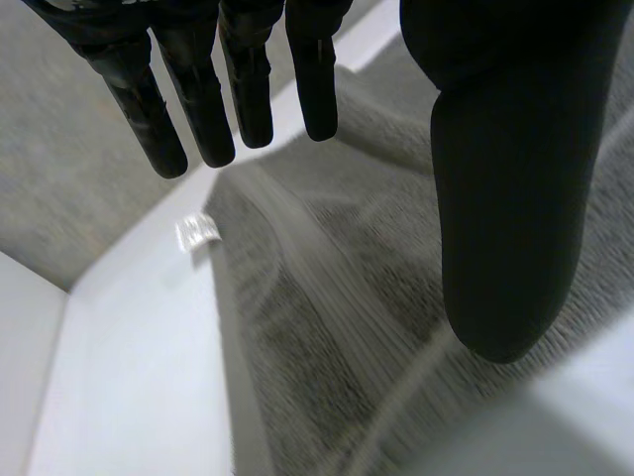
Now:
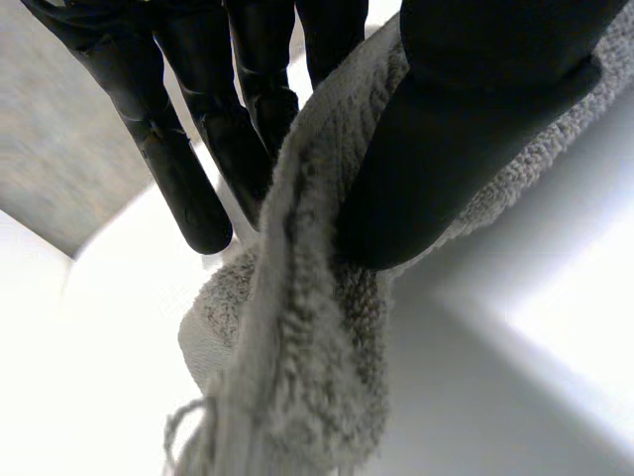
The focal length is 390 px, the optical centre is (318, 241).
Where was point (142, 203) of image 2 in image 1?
[135, 236]
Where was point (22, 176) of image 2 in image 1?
[16, 214]
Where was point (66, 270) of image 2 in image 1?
[63, 304]
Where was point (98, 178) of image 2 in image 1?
[91, 213]
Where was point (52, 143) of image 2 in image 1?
[46, 181]
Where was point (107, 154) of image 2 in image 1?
[100, 189]
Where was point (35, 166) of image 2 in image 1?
[29, 204]
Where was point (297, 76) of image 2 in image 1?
[282, 108]
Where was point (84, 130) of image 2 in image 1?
[77, 167]
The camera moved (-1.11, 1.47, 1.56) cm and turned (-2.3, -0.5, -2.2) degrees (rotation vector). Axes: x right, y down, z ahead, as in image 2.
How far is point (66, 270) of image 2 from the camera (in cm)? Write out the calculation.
Match in image 1: (63, 304)
Lens distortion: small
Corrected for the turn = (63, 304) rotated by (2.3, 0.5, 2.2) degrees = (67, 278)
Parallax in y = 278 - 270 = 8 px, too small to triangulate
Depth: about 57.8 cm
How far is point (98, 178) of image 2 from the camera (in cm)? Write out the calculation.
Match in image 1: (91, 213)
Lens distortion: small
Corrected for the turn = (91, 213) rotated by (2.3, 0.5, 2.2) degrees = (96, 189)
Parallax in y = 189 - 178 = 11 px
Pixels from centre = 189 - 241 = -52 px
Depth = (focal length * move down - pixels from centre * move ahead) / parallax = (390 * 1.47 - (-52) * 1.56) / 11 = (573.3 - (-81.12)) / 11 = 654.42 / 11 = 59.5 cm
